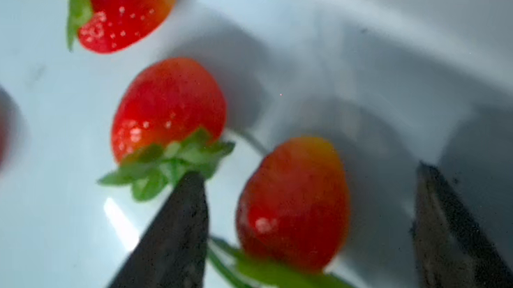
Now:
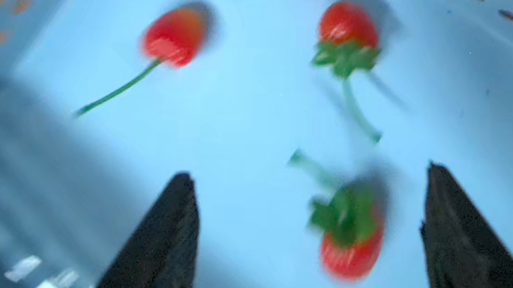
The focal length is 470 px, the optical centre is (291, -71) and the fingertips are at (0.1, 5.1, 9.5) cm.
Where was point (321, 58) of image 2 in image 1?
[117, 173]
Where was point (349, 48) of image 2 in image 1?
[152, 153]
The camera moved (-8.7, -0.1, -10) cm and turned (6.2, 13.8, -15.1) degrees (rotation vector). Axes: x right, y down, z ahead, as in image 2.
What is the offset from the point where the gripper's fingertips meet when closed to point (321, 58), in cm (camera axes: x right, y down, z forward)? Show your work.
Match in image 1: (117, 173)
Lens distortion: small
Corrected for the turn = (117, 173) rotated by (-6.2, -13.8, 15.1) degrees = (-127, 202)
Shift in x = -127 - 321 = -448 px
Pixels from centre = -127 - 291 = -418 px
Depth = (focal length * move right - pixels from centre * move ahead) / shift = (470 * (-8.7) - (-418) * (-10)) / (-448) = (-4089 - 4180) / (-448) = -8269 / (-448) = 18.5 cm
Right of the camera ~ 1.2 cm
Down from the camera ~ 4.7 cm
From the fingertips = (right, down, depth) - fingertips = (1.2, 4.7, 18.5) - (0.1, 5.1, 9.5) = (1.1, -0.4, 9.0) cm
Between the fingers? no
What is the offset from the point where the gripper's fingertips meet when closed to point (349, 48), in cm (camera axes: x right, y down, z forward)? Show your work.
Match in image 1: (152, 153)
Lens distortion: small
Corrected for the turn = (152, 153) rotated by (-6.2, -13.8, 15.1) degrees = (-71, 183)
Shift in x = -71 - 349 = -420 px
Pixels from centre = -71 - 291 = -362 px
Depth = (focal length * move right - pixels from centre * move ahead) / shift = (470 * (-8.7) - (-362) * (-10)) / (-420) = (-4089 - 3620) / (-420) = -7709 / (-420) = 18.4 cm
Right of the camera ~ 2.3 cm
Down from the camera ~ 4.4 cm
From the fingertips = (right, down, depth) - fingertips = (2.3, 4.4, 18.4) - (0.1, 5.1, 9.5) = (2.2, -0.7, 8.9) cm
Between the fingers? no
